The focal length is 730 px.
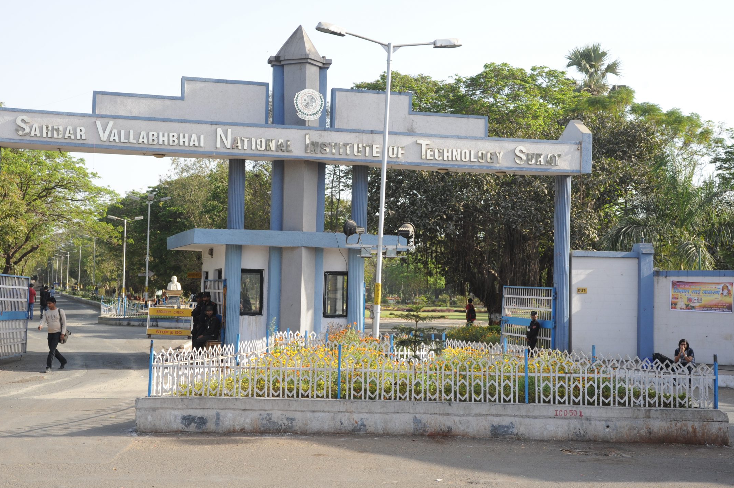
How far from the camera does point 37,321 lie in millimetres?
33870

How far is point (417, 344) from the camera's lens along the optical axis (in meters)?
13.4

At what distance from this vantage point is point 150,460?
856 cm

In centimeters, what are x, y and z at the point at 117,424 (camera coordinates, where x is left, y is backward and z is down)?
(364, -1066, 263)

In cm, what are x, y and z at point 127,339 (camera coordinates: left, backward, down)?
(849, -2579, 339)

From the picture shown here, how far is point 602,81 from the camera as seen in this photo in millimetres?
46043

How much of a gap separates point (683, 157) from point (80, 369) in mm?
19126

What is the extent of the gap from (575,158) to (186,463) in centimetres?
1375

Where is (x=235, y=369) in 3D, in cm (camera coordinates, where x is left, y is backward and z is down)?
(188, -1053, 180)

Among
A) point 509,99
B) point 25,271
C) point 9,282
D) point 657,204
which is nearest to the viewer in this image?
point 9,282

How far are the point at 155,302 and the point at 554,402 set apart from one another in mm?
32405

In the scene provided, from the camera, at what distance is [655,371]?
10.7 meters

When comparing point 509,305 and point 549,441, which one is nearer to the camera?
point 549,441

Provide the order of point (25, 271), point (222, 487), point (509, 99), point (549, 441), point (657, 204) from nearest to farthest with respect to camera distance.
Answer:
point (222, 487)
point (549, 441)
point (657, 204)
point (509, 99)
point (25, 271)

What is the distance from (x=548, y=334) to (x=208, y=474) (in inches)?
505

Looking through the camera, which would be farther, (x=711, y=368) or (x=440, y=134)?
(x=440, y=134)

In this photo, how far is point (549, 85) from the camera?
118 feet

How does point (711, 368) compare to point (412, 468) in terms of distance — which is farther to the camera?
point (711, 368)

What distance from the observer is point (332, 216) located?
141ft

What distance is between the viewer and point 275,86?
1871cm

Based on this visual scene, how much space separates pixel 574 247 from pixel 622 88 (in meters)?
14.8

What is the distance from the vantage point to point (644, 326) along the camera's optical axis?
18783mm

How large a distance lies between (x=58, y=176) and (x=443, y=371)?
33023 millimetres
